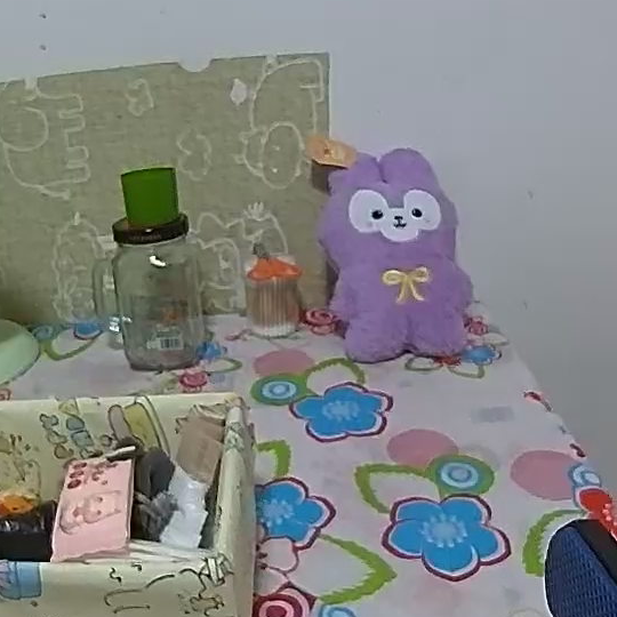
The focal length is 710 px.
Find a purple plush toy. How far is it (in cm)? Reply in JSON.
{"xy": [397, 259], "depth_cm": 64.9}
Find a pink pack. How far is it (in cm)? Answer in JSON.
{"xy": [94, 511], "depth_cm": 33.7}
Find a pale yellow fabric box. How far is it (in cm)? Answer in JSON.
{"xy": [88, 614], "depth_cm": 28.8}
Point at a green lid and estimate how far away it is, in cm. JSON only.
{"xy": [149, 200], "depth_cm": 62.3}
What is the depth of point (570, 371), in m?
0.833
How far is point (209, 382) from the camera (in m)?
0.643
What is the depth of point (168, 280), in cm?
64.6
